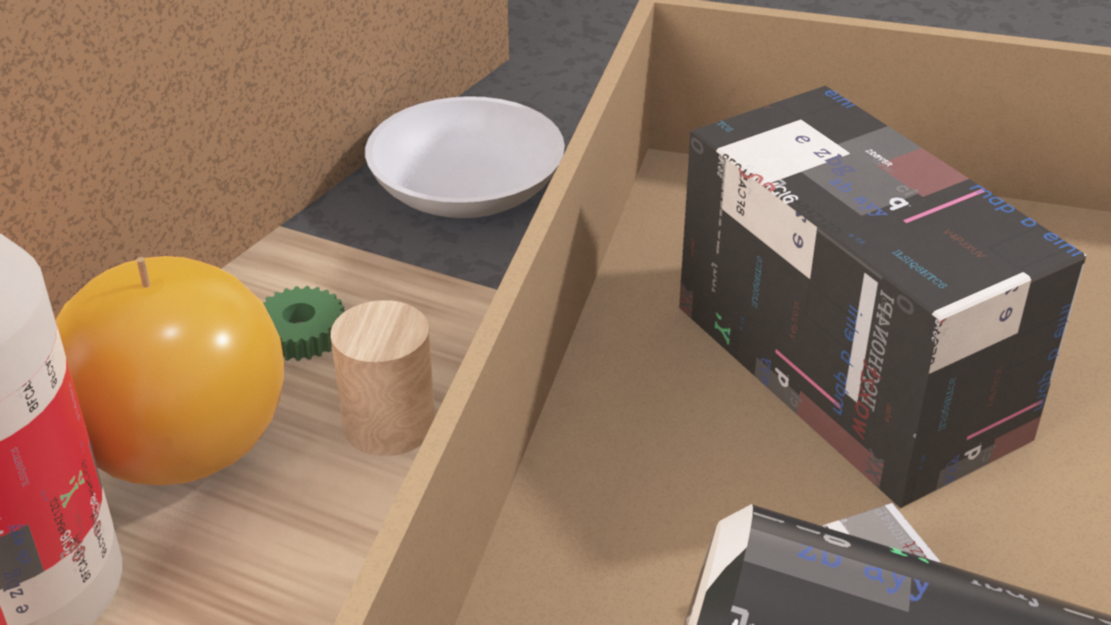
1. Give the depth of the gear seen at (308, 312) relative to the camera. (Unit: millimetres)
~549 mm
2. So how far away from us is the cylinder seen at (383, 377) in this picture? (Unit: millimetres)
~472 mm
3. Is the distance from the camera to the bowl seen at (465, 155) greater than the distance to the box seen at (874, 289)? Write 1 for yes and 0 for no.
1
